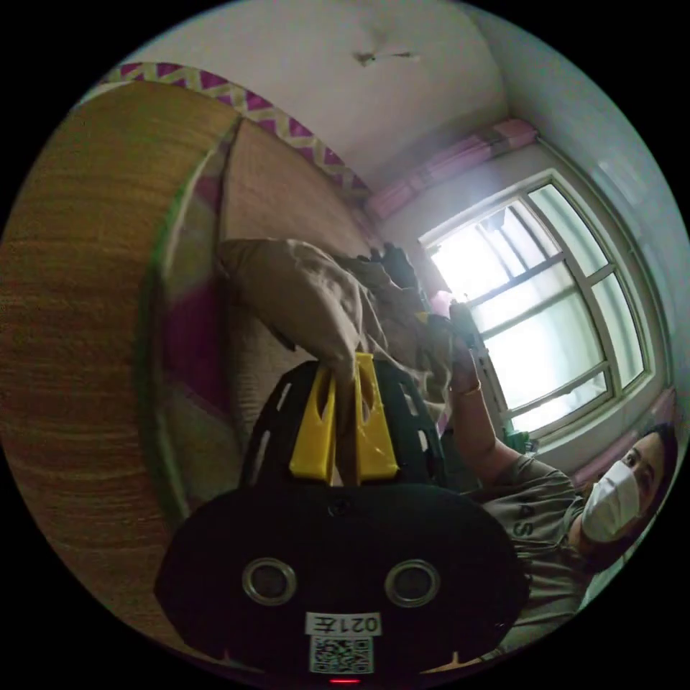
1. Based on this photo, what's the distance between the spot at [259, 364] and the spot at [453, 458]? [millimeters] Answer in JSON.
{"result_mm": 1997}
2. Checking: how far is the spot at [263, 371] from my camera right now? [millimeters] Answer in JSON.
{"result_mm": 236}
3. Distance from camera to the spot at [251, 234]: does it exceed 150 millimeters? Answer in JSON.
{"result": true}
